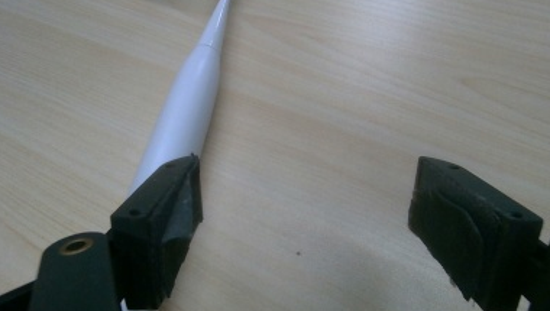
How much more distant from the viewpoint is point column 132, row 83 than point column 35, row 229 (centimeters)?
4.4 centimetres.
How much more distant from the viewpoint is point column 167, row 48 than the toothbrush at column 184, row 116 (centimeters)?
5.1 centimetres.
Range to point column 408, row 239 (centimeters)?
14.3 centimetres.
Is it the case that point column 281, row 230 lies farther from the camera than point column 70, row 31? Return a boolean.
False
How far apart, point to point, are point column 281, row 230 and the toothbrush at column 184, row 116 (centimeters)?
7.5 centimetres.
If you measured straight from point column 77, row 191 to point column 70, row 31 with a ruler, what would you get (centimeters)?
13.3 centimetres.
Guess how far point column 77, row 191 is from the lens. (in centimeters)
16.1 centimetres.
